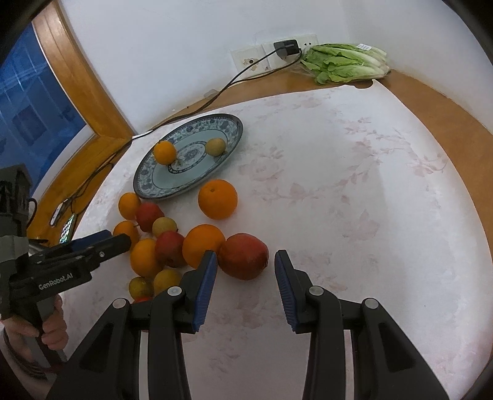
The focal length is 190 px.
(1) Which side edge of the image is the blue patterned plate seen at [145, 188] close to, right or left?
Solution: left
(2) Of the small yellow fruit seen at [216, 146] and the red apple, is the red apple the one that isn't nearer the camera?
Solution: no
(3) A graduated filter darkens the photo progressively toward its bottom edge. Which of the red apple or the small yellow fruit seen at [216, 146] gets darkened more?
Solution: the red apple
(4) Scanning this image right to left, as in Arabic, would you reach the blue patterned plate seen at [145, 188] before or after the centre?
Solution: after
